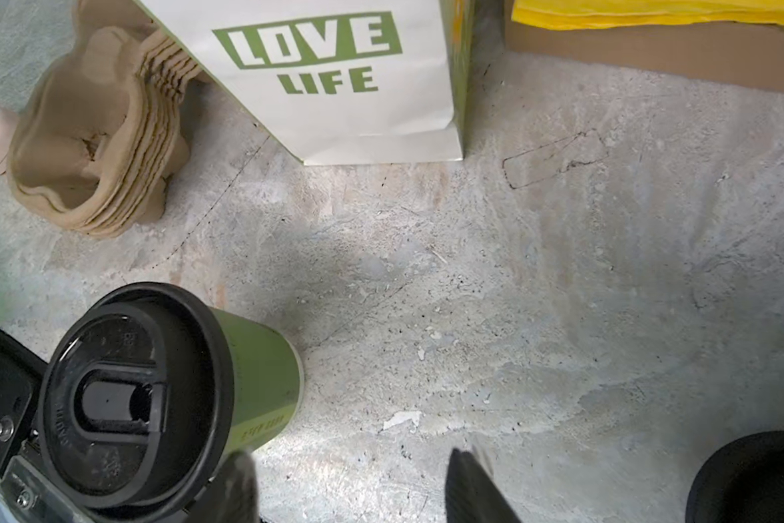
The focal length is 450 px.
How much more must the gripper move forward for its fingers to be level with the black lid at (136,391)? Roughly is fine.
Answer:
About 6 centimeters along the axis.
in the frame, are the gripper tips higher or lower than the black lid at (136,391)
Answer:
The gripper tips are lower in the frame.
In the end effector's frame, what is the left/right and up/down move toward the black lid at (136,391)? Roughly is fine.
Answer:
It's 8 centimeters to the left and 4 centimeters down in the gripper's frame.
